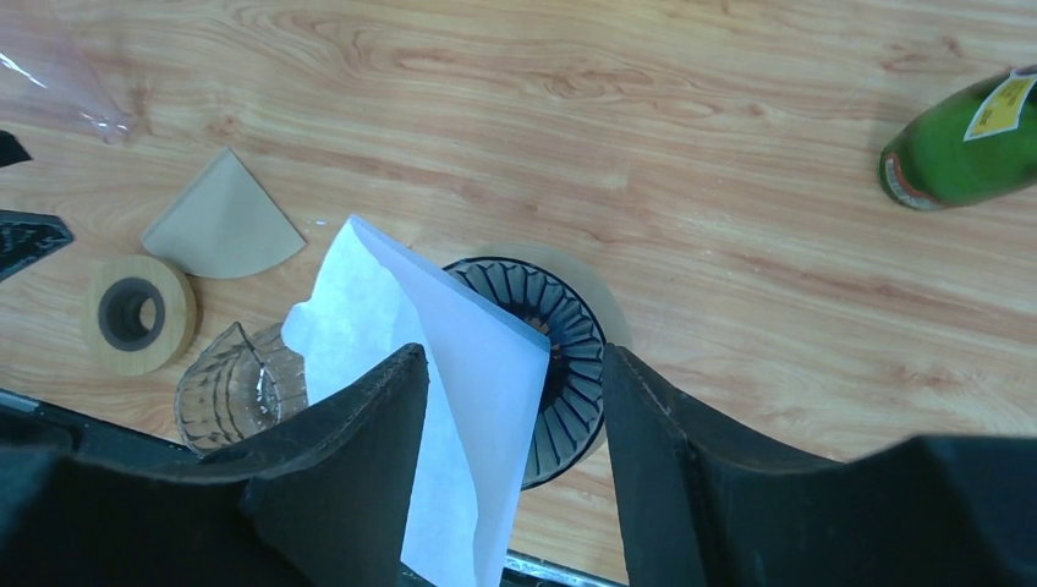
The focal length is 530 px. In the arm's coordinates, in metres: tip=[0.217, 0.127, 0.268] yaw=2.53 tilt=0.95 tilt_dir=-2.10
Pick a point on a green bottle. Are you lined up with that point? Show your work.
Green bottle: pixel (959, 152)
Going straight down, the gripper lands at: (549, 336)
Error right in the image ≈ 0.239 m
Error up in the image ≈ 0.104 m
Image right, in the arm's axes = (cos(yaw), sin(yaw)) = (cos(2.53), sin(2.53)) = (-0.819, 0.574)
Image up, in the arm's axes = (-sin(yaw), cos(yaw)) = (-0.574, -0.819)
Move = error right × image right + error up × image up = 0.239 × (-0.819, 0.574) + 0.104 × (-0.574, -0.819) = (-0.255, 0.052) m
Target = tip + move = (0.217, 0.127) + (-0.255, 0.052) = (-0.038, 0.179) m
Length of the move = √((-0.255)² + 0.052²) = 0.260 m
Lined up (within 0.02 m)? 0.260 ≥ 0.02, so no
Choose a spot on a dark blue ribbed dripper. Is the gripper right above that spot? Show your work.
Dark blue ribbed dripper: pixel (569, 368)
Going straight down, the gripper lands at: (549, 336)
Error right in the image ≈ 0.019 m
Error up in the image ≈ -0.012 m
Image right, in the arm's axes = (cos(yaw), sin(yaw)) = (cos(2.53), sin(2.53)) = (-0.819, 0.574)
Image up, in the arm's axes = (-sin(yaw), cos(yaw)) = (-0.574, -0.819)
Move = error right × image right + error up × image up = 0.019 × (-0.819, 0.574) + (-0.012) × (-0.574, -0.819) = (-0.009, 0.021) m
Target = tip + move = (0.217, 0.127) + (-0.009, 0.021) = (0.208, 0.148) m
Length of the move = √((-0.009)² + 0.021²) = 0.023 m
Lined up (within 0.02 m)? 0.023 ≥ 0.02, so no
